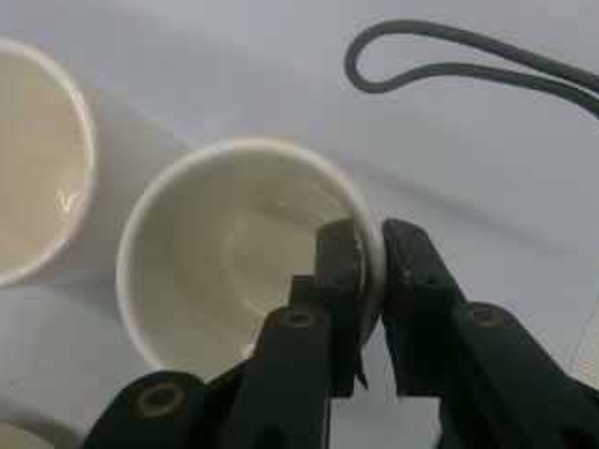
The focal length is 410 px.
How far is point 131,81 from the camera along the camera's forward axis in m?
0.175

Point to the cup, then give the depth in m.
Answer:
[236,262], 0.160 m

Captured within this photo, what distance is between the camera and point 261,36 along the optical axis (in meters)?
0.168

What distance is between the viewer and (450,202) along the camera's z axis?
15.3 cm

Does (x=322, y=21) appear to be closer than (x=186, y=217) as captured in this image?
No

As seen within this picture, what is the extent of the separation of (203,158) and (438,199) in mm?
95

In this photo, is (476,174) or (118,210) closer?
(118,210)

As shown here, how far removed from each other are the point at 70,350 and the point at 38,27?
13.8 cm

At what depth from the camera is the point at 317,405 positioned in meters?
0.052

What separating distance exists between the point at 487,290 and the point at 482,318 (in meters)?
0.092

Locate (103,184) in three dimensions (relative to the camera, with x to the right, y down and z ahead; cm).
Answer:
(-4.8, -1.0, 10.4)

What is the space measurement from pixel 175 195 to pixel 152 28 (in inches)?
4.22

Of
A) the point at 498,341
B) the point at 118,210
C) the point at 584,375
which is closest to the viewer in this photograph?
the point at 498,341

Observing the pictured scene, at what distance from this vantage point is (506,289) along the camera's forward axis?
14.9 centimetres

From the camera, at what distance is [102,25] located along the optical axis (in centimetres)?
17.9

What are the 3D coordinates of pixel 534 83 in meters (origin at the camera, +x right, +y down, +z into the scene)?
(0.091, -0.055, 0.150)

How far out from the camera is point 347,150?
0.526 feet

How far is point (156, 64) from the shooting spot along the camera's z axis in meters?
0.174
